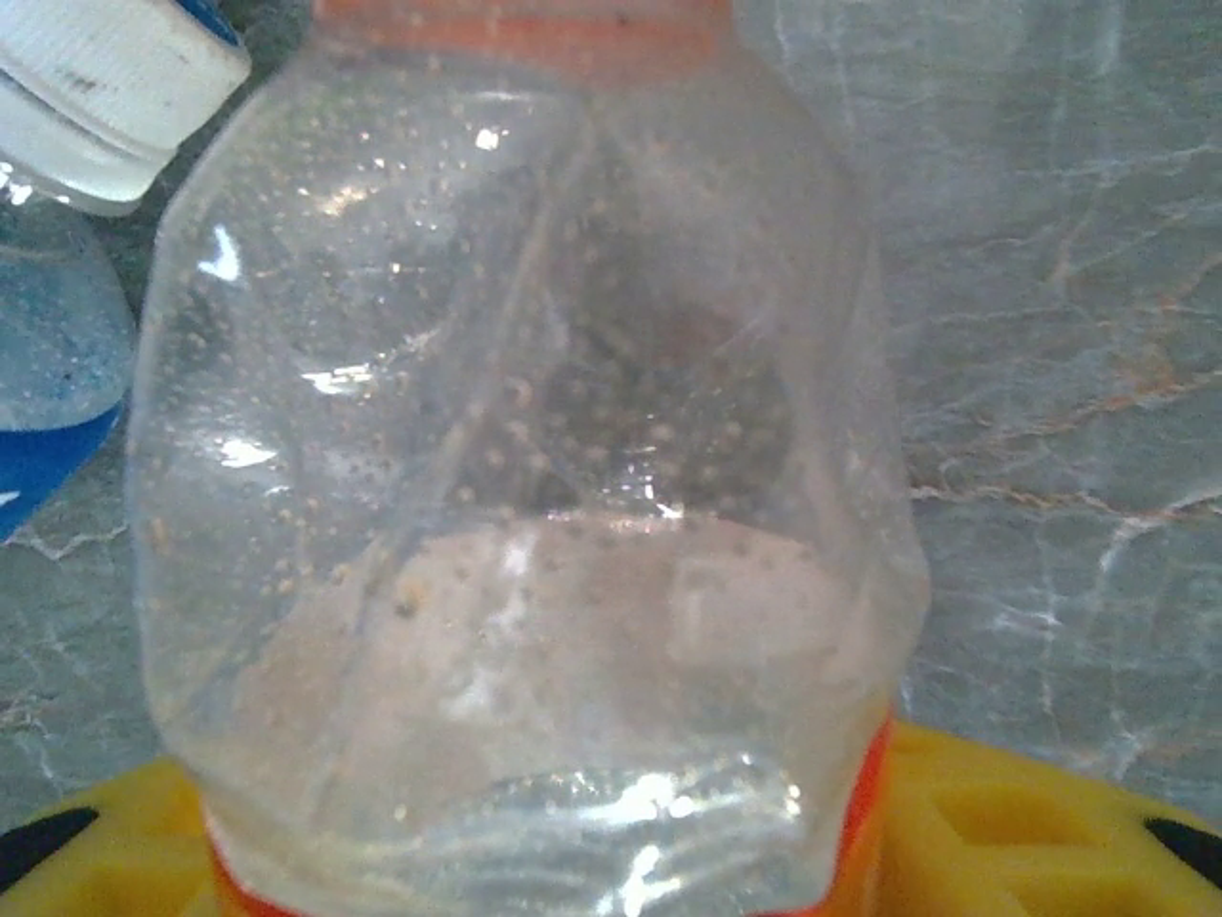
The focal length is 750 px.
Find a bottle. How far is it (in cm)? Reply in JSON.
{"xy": [566, 726], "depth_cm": 6.1}
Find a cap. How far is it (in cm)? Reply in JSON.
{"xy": [107, 81], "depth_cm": 7.0}
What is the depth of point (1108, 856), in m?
0.058
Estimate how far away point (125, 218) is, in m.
0.107
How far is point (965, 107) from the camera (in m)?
0.104
